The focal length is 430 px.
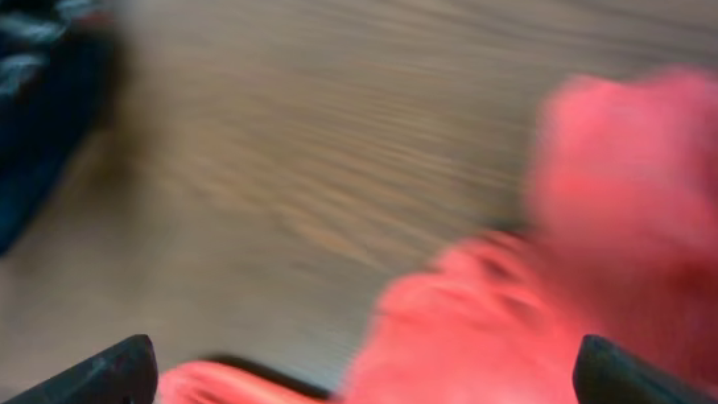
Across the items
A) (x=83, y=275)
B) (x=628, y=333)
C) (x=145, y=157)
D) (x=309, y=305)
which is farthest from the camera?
(x=145, y=157)

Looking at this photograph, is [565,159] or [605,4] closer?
[565,159]

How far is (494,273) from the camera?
246 mm

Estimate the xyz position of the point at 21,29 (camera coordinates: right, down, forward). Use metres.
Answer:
(-0.279, -0.143, 0.358)

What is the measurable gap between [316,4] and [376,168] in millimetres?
181

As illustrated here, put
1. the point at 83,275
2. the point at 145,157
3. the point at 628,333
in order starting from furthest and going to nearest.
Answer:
the point at 145,157 > the point at 83,275 > the point at 628,333

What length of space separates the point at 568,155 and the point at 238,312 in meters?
0.244

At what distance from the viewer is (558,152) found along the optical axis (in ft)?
0.882

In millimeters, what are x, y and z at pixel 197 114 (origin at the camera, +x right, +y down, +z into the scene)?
(-144, -78, 386)

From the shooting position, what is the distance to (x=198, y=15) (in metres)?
0.436

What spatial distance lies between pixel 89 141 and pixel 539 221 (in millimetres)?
408

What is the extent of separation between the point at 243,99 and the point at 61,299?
0.741 ft

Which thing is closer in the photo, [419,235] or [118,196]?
[419,235]

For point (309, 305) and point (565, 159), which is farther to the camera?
point (309, 305)

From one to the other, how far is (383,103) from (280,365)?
0.203 m

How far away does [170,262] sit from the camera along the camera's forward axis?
0.336 m

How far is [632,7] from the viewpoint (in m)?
0.301

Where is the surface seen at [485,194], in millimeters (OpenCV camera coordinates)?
(83, -5, 283)

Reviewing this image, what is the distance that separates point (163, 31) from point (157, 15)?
0.028 m

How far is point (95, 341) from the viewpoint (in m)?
0.329

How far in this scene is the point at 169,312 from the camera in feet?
1.048

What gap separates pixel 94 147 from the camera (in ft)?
1.345

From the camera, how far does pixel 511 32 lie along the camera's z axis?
32.2cm
